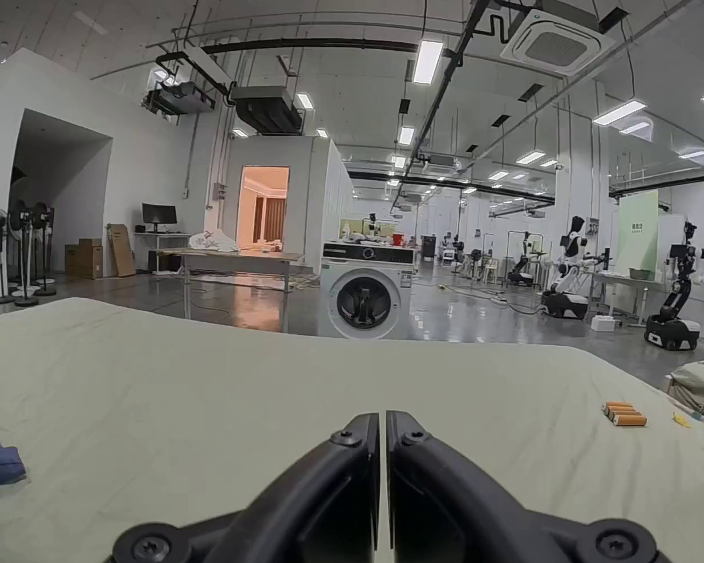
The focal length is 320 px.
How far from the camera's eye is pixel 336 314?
2096 mm

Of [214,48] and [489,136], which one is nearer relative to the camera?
[214,48]

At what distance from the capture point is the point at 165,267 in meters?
5.513

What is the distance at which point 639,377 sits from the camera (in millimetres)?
1828

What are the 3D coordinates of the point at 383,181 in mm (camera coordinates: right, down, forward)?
(769, -2565, 8036)

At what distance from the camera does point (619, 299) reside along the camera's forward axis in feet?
14.539

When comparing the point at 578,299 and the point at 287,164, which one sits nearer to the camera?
the point at 578,299

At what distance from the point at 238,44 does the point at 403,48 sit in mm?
2445

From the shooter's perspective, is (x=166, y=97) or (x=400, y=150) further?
(x=400, y=150)

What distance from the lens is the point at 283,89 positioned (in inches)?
201.25

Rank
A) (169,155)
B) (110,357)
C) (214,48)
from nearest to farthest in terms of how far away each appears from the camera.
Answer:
(110,357), (214,48), (169,155)

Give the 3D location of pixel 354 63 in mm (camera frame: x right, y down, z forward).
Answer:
(-66, -5187, 6597)

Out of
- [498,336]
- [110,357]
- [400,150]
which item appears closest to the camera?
[110,357]

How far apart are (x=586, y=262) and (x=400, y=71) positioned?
6.050 meters

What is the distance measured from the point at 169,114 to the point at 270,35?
2.668 m

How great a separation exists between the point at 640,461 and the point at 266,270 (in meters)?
2.040

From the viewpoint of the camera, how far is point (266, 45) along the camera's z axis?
388.5 cm

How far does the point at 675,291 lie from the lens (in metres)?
2.474

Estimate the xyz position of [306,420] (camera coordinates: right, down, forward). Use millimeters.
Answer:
(-81, 232, 510)

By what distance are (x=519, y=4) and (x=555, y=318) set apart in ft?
13.491

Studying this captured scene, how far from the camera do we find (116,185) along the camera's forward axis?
4507 millimetres

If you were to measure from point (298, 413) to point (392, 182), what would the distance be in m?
7.988

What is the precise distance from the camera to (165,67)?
14.080 ft
